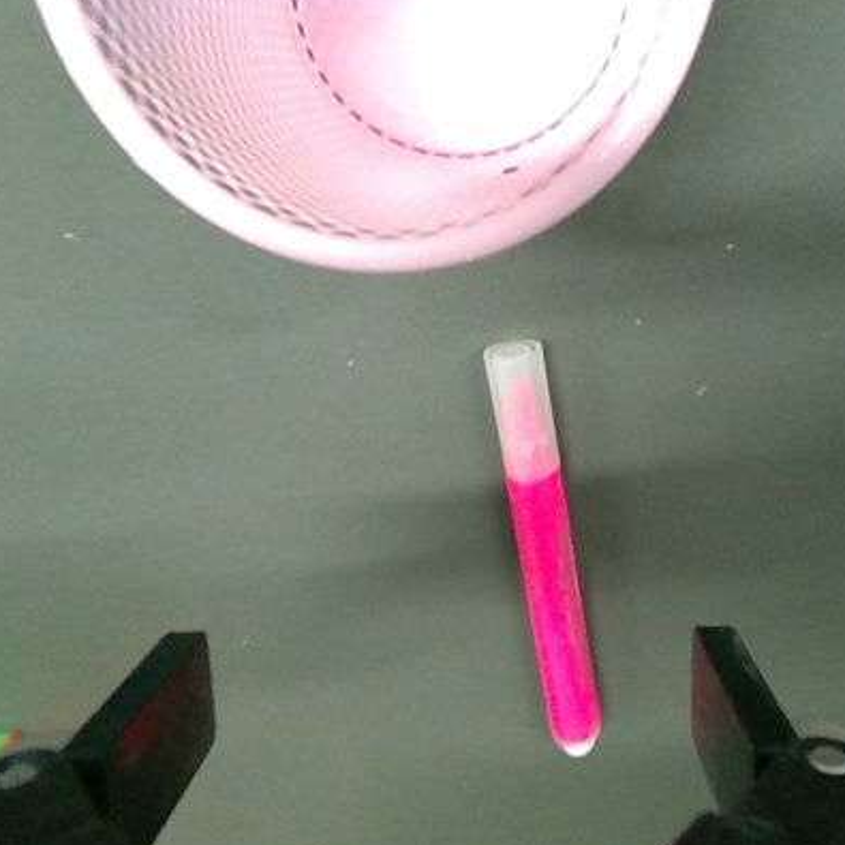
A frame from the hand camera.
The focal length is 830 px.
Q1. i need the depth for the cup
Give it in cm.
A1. 12 cm

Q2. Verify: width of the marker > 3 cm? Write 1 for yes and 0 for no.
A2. 0

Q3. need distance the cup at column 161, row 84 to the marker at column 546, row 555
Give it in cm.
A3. 16 cm

